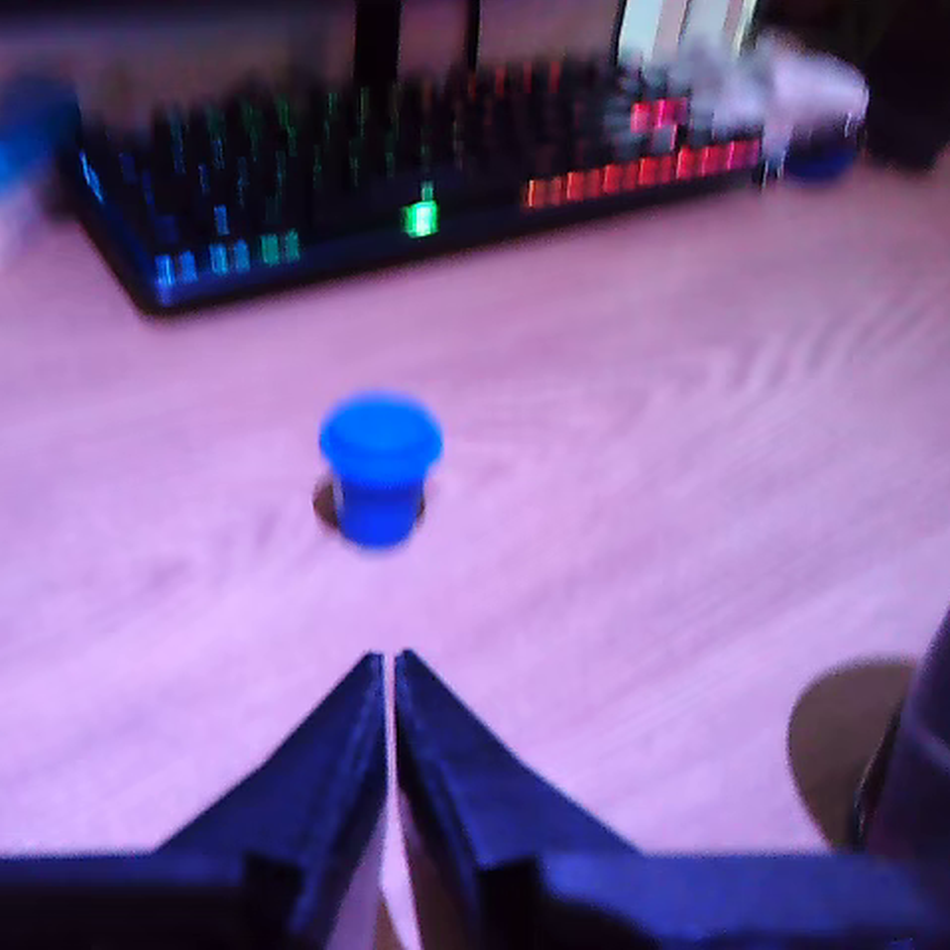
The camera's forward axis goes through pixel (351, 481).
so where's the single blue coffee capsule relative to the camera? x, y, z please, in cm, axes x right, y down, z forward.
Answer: (0.8, -0.5, 25.2)
